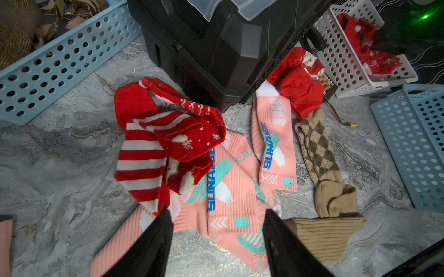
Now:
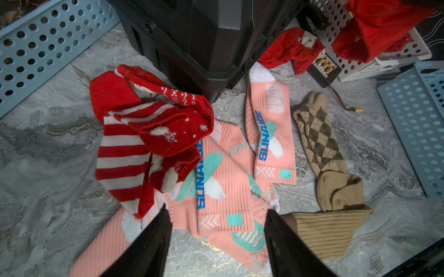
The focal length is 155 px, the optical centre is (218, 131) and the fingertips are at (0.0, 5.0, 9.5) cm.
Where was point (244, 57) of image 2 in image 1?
[257, 77]
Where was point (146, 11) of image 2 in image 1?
[174, 34]
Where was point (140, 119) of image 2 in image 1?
[162, 126]
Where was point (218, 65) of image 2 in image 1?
[235, 84]
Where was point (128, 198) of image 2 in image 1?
[147, 198]
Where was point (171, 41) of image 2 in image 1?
[194, 61]
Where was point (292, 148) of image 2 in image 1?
[293, 157]
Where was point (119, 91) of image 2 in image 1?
[141, 100]
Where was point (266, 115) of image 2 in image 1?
[270, 127]
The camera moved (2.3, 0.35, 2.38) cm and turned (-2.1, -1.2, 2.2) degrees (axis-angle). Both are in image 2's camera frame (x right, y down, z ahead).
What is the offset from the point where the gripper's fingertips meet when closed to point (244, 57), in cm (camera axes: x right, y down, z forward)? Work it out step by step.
Match in image 1: (257, 77)
Lens distortion: small
Corrected for the turn = (257, 77) rotated by (2.1, 1.2, -2.2) degrees = (259, 69)
Parallax in x = 259 - 244 = 15 px
Pixels from centre = 259 - 218 = 41 px
Depth = (focal length * move right - pixels from centre * move ahead) / parallax = (155 * 2.3 - 41 * 2.38) / 15 = (356.5 - 97.58) / 15 = 258.92 / 15 = 17.3 cm
Right of the camera ~ 2.9 cm
Down from the camera ~ -7.7 cm
Offset = (right, down, depth) - fingertips = (2.9, -7.7, 17.3) - (0.0, 5.0, 9.5) = (2.9, -12.7, 7.8) cm
Between the fingers? no
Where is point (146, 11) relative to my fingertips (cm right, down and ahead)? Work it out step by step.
Match in image 1: (174, 34)
Lens distortion: small
Corrected for the turn = (174, 34) rotated by (2.1, 1.2, -2.2) degrees = (173, 28)
Parallax in x = 173 - 146 = 27 px
Pixels from centre = 173 - 218 = -45 px
Depth = (focal length * move right - pixels from centre * move ahead) / parallax = (155 * 2.3 - (-45) * 2.38) / 27 = (356.5 - (-107.1)) / 27 = 463.6 / 27 = 17.2 cm
Right of the camera ~ -7.9 cm
Down from the camera ~ -12.5 cm
Offset = (right, down, depth) - fingertips = (-7.9, -12.5, 17.2) - (0.0, 5.0, 9.5) = (-7.9, -17.5, 7.7) cm
Between the fingers? no
